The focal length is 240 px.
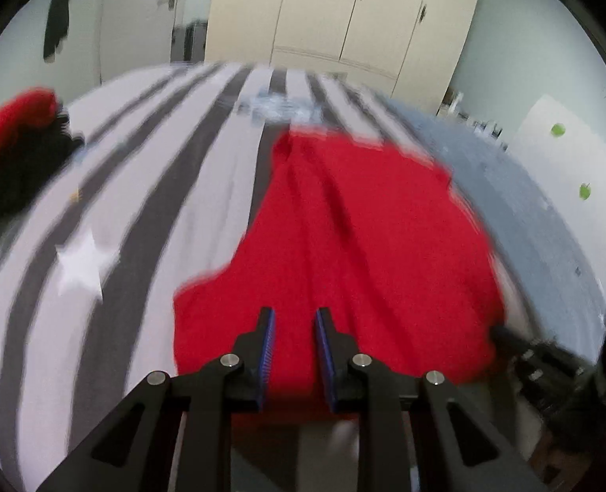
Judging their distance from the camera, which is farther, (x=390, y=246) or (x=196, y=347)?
(x=390, y=246)

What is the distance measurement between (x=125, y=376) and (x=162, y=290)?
0.224 ft

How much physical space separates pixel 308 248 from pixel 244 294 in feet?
0.166

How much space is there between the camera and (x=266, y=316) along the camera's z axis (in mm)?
102

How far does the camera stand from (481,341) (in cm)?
13.3

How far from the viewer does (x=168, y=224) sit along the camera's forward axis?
191 mm

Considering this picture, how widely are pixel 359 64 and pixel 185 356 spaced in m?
1.725

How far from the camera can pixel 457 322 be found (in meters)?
0.140

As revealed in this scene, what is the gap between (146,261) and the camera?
0.162m

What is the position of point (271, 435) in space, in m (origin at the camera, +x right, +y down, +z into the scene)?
(-0.015, 0.100, 0.099)

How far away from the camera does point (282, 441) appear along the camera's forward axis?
0.099 metres

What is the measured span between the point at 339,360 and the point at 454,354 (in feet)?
0.340

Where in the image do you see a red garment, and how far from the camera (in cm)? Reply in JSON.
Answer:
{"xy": [364, 244], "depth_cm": 16.4}

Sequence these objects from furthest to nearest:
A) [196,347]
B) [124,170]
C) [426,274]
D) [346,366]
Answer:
[124,170]
[426,274]
[196,347]
[346,366]

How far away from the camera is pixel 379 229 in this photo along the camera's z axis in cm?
17.9

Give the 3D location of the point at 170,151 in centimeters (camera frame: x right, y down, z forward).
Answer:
(-17.3, -12.6, 26.9)

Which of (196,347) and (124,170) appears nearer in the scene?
(196,347)

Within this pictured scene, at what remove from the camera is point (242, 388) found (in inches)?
2.53
